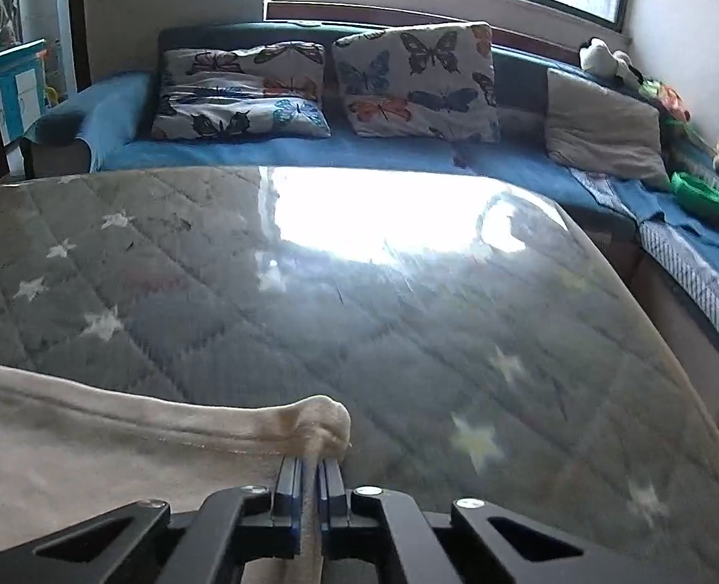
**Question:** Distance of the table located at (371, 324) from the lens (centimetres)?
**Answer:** 24.5 centimetres

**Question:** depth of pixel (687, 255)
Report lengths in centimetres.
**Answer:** 116.4 centimetres

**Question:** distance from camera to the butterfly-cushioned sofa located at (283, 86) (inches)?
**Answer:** 62.0 inches

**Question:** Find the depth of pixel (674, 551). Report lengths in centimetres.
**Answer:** 14.7 centimetres

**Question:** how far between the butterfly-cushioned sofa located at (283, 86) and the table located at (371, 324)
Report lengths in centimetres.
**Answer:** 156.2 centimetres

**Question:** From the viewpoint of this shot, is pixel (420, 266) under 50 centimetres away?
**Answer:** Yes

